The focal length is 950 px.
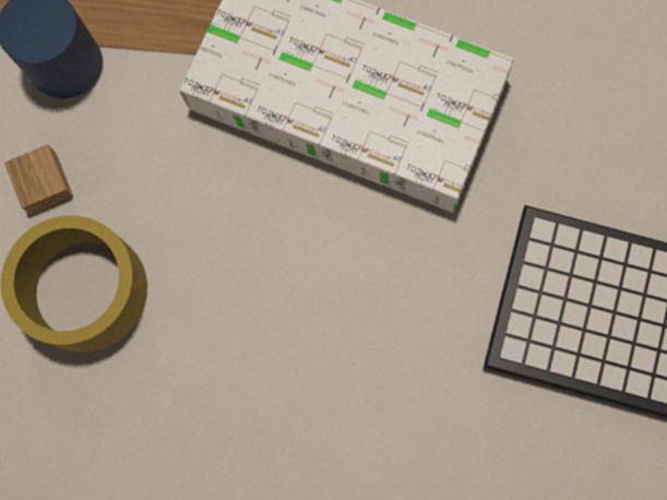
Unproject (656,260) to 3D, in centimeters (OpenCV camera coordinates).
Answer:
(24.5, 0.8, 71.3)

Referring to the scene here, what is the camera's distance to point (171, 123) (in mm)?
771

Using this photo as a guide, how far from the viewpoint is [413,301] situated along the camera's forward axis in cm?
73.1

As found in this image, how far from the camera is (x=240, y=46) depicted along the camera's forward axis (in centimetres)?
73.7

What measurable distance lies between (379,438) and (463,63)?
0.954ft

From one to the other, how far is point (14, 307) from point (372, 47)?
0.33 m

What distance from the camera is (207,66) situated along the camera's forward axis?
2.411ft

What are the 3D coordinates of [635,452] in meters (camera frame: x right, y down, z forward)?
(0.225, 0.151, 0.699)

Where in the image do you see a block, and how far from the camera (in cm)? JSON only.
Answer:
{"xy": [38, 179], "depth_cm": 74.4}

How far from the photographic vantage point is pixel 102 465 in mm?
714

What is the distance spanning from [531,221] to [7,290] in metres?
0.39

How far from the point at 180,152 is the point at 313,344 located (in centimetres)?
18.8

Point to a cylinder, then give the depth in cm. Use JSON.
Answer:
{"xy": [49, 44], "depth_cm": 71.3}

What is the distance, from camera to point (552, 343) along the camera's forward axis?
2.315 feet

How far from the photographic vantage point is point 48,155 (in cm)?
74.8

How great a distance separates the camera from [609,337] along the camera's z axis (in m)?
0.70

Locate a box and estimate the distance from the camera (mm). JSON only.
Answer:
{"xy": [349, 87], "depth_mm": 726}
